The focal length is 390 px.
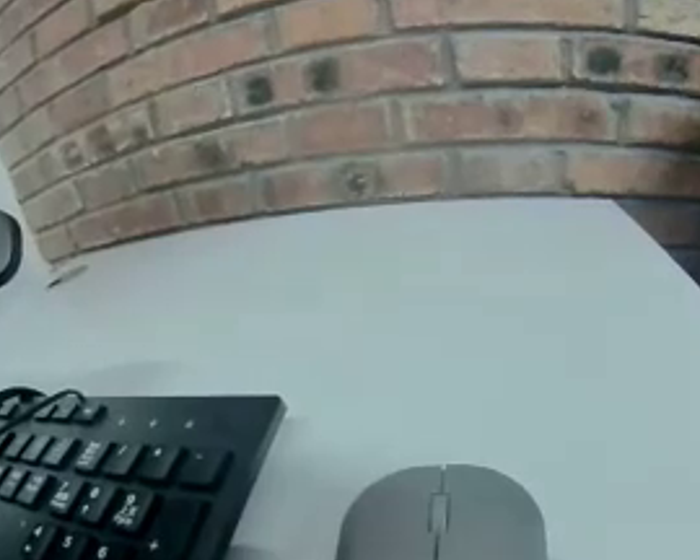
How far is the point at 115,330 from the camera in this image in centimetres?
32.7

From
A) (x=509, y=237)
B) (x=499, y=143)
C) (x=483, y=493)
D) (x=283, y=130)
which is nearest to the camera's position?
(x=483, y=493)

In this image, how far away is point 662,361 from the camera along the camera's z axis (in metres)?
0.152

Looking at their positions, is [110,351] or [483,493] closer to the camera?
[483,493]

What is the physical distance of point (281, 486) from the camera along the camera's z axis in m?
0.141

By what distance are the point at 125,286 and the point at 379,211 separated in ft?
0.949

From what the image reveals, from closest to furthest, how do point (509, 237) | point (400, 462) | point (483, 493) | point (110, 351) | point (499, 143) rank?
point (483, 493), point (400, 462), point (110, 351), point (509, 237), point (499, 143)

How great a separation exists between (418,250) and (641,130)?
0.942 ft

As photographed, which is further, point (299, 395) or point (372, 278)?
point (372, 278)

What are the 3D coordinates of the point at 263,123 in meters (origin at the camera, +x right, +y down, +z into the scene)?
(-0.103, -0.184, 0.475)

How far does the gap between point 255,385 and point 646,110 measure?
0.452m

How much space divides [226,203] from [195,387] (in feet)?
1.179

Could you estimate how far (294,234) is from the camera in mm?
438

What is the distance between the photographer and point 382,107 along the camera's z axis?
43.2cm

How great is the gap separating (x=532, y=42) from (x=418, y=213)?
0.212 meters

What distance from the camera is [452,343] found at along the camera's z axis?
20.2cm

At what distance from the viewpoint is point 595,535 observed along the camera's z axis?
0.292ft

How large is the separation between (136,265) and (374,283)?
34.8 cm

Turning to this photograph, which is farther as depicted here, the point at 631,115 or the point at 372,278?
the point at 631,115

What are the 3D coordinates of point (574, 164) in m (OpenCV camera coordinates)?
(0.236, -0.138, 0.393)

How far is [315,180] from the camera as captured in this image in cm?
48.9

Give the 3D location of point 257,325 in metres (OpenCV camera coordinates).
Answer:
(-0.062, 0.029, 0.268)

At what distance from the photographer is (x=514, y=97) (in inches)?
15.26
